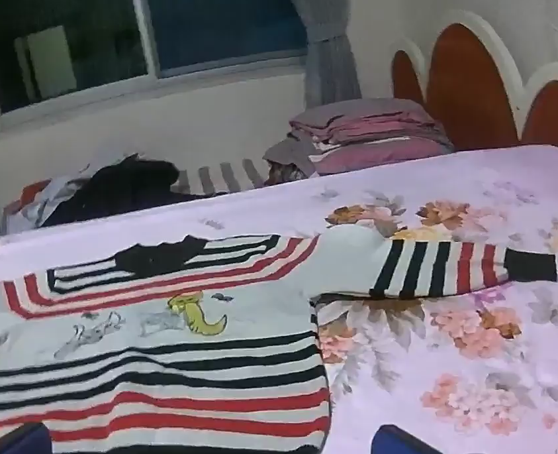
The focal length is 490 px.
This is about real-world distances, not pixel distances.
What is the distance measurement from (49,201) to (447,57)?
1.556m

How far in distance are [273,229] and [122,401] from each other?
446 millimetres

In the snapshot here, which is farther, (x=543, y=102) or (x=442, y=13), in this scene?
(x=442, y=13)

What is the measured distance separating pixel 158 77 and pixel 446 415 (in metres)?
2.118

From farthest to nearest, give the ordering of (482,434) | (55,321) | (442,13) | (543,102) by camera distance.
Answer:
1. (442,13)
2. (543,102)
3. (55,321)
4. (482,434)

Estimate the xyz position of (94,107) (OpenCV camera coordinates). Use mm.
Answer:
(-830, -576, 2133)

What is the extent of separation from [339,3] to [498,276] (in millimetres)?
1891

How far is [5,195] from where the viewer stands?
2.152m

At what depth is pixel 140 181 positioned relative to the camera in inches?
68.59

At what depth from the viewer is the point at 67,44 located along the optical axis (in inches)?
82.06

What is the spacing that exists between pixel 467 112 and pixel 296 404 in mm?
1509

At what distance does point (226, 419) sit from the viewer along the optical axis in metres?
0.430

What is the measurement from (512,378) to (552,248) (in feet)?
0.994

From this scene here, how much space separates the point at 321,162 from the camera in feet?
4.727

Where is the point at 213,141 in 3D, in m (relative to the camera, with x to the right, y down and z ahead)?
(-0.298, -0.404, 2.282)

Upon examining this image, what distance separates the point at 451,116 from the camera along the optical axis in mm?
1778

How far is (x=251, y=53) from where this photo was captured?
2.264 m

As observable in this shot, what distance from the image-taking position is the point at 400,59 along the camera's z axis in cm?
213.4

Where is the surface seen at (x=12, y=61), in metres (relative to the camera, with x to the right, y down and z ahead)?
(-1.234, -0.851, 2.046)

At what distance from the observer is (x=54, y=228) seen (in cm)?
97.2

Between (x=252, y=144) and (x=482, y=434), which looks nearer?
(x=482, y=434)

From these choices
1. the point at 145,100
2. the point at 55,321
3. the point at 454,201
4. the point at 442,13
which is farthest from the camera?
the point at 145,100

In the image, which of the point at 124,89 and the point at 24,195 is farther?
the point at 124,89
